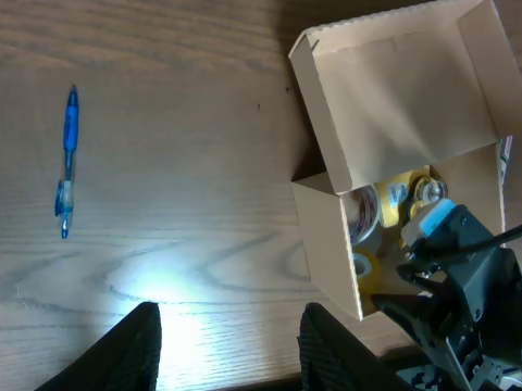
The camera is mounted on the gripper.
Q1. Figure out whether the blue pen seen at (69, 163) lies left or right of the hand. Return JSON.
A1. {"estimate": "left"}

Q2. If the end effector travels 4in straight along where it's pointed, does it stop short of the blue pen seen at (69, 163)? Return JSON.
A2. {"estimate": true}

